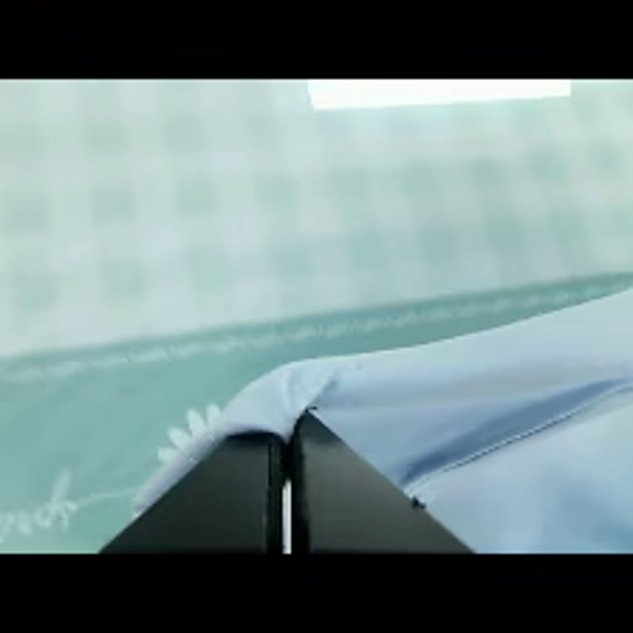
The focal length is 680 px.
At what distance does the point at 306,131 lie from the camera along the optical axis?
2.358 ft

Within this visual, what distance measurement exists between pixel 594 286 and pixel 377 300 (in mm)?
240

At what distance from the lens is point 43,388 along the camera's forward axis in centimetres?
57.2

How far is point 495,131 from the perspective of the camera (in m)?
0.76

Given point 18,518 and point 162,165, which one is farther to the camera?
point 162,165

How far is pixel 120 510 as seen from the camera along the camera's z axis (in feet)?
1.80

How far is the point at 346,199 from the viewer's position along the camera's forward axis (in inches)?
27.37

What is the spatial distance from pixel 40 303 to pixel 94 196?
120 millimetres

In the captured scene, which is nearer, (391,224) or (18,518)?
(18,518)

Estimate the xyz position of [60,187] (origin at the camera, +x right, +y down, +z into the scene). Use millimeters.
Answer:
(-222, -133, 644)

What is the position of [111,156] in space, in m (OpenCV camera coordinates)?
(-0.180, -0.168, 0.668)

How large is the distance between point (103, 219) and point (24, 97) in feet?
0.51

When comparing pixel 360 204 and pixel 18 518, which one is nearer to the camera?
pixel 18 518

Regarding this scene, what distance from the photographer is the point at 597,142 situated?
0.78 meters

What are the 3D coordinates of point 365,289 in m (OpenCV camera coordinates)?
(0.069, -0.037, 0.663)

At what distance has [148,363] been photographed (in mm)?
597

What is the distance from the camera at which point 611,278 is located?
2.353 feet

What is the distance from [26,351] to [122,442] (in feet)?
0.38

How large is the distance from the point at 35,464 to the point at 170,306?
0.18 metres

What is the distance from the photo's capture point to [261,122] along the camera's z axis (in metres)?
0.71

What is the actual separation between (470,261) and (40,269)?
0.42 m
